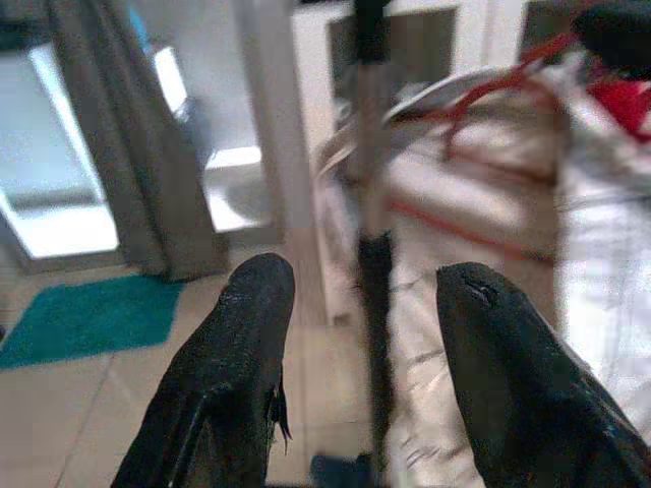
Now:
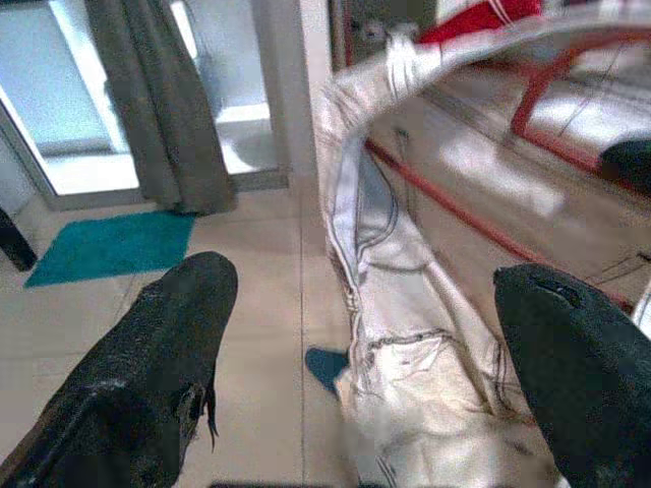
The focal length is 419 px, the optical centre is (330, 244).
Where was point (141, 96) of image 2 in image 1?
[119, 159]
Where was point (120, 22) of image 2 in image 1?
[94, 82]
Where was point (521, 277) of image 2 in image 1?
on the gripper
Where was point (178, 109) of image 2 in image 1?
[161, 171]
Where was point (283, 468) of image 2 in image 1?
out of view
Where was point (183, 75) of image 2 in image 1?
[166, 135]
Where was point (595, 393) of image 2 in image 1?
on the gripper
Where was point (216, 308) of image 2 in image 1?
on the gripper
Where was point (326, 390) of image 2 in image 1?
out of view
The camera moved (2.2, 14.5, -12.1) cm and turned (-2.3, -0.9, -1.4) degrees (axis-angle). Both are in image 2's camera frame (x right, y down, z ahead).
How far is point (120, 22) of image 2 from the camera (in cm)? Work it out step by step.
In image 1: (94, 82)
Lens distortion: small
Without the rotation = (94, 82) rotated by (2.3, 0.9, 1.4) degrees = (103, 58)
Shift in y = 58 - 22 = 36 px
Pixels from centre = 58 - 244 = -186 px
Depth = (focal length · move down - pixels from centre · move ahead) / shift = (419 · 14.5 - (-186) · (-12.1)) / 36 = (6075.5 - 2250.6) / 36 = 3824.9 / 36 = 106.2 cm
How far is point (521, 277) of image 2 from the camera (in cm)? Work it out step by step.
In image 1: it moves with the camera, so can't triangulate
Estimated depth ≈ 8.9 cm
